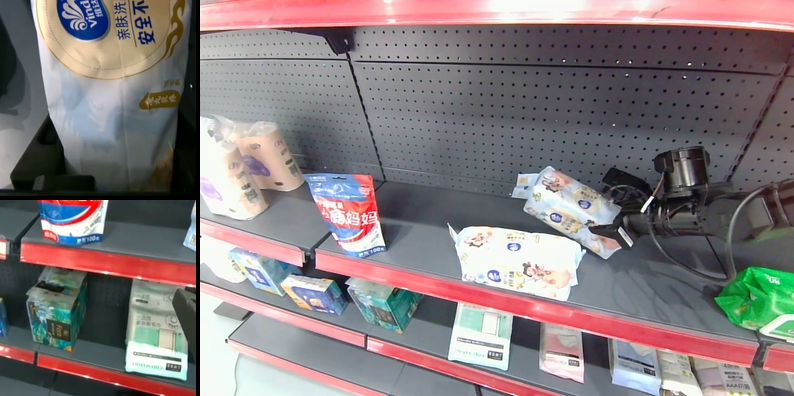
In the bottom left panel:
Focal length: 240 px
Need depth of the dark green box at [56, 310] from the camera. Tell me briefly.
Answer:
From the viewpoint of this photo, the dark green box at [56, 310] is 63.6 centimeters away.
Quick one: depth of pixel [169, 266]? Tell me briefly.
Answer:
The camera sees pixel [169, 266] at a depth of 46.9 centimeters.
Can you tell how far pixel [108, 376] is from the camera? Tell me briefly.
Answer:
The depth of pixel [108, 376] is 71.4 centimeters.
